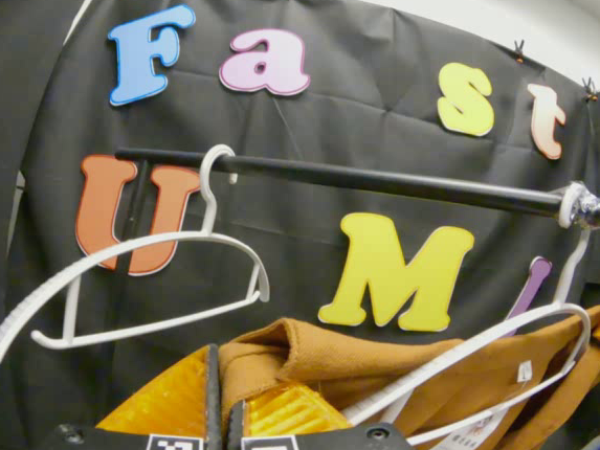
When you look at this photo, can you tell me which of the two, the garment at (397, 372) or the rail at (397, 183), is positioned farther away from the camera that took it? The rail.
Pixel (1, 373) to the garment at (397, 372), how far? 95.9 cm.
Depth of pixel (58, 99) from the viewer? 60.5 cm.
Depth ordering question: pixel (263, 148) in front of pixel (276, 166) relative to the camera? Nope.
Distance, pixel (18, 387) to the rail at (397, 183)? 102.1 cm.
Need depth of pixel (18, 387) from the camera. 55.7 cm.
